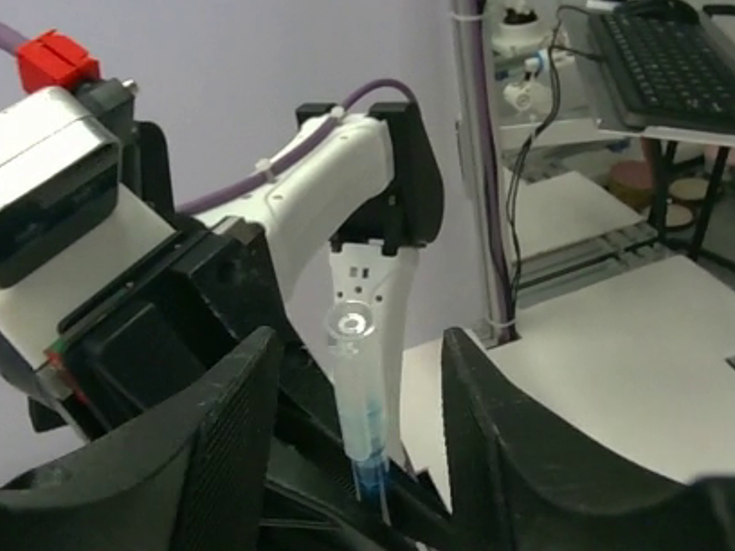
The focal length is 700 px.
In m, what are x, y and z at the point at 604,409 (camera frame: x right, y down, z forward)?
(0.266, 0.150, 0.782)

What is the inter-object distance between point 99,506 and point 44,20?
671mm

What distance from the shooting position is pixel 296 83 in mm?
714

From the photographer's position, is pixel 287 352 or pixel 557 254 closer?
pixel 287 352

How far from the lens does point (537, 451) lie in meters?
0.082

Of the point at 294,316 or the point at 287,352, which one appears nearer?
the point at 287,352

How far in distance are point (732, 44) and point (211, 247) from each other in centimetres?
72.2

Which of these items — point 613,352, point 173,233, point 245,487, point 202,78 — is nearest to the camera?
point 245,487

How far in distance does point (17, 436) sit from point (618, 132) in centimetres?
73.2

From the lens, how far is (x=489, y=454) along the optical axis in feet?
0.271

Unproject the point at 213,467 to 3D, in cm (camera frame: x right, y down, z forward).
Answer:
(-2.0, 2.5, 9.2)

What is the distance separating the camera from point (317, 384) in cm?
22.1

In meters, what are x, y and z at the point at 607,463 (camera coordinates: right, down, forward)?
(0.027, 0.021, 0.077)

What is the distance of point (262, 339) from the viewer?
0.445ft

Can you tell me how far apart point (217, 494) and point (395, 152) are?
43.9 cm

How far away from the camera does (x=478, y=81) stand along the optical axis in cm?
73.5

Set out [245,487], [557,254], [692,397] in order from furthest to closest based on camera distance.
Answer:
[557,254]
[692,397]
[245,487]

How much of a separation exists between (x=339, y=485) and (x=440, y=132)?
2.039 feet

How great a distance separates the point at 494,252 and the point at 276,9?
14.70 inches

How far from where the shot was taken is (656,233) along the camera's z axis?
105.6 centimetres

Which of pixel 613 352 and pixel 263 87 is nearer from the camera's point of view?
pixel 263 87

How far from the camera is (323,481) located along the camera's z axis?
0.207 metres

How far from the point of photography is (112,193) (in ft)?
0.683
